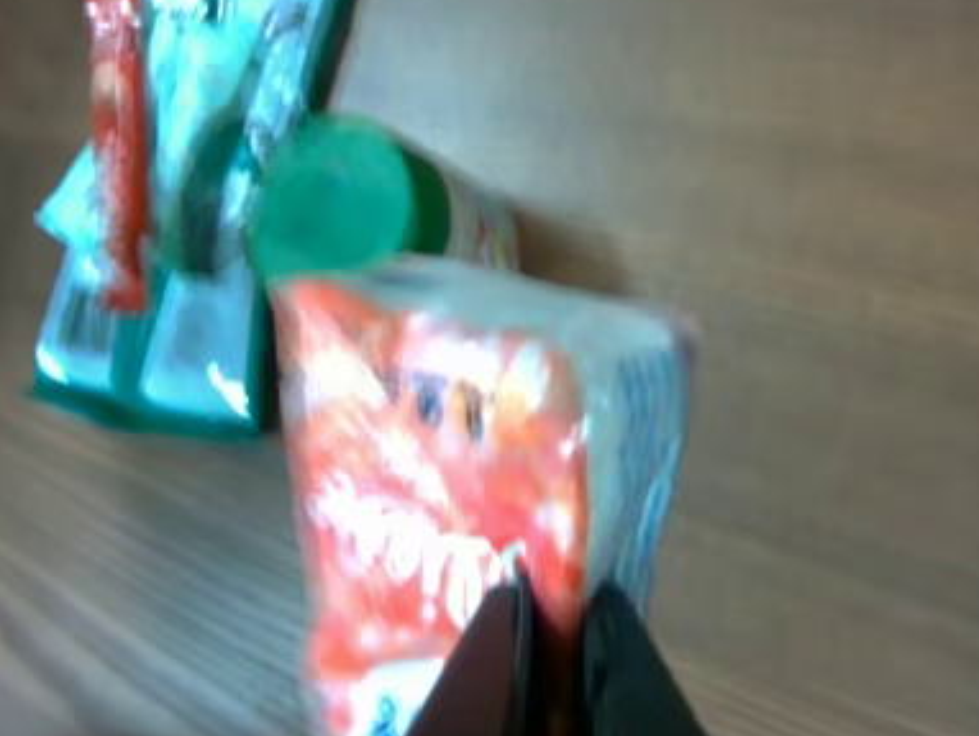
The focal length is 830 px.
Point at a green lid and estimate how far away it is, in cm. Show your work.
Position in the image: (352, 196)
Opposite edges: (256, 204), (439, 177)
Span in the image = √((439 - 256)² + (204 - 177)²) = 185 px
Actual span ≈ 6.2 cm
Distance from the camera = focal length × actual span / span in the image = 830 × 6.2 / 185 = 27.8 cm
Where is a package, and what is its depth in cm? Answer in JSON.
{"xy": [534, 483], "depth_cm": 9.3}
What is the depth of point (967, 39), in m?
0.27
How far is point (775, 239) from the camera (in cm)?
28.9
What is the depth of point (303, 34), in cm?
36.3
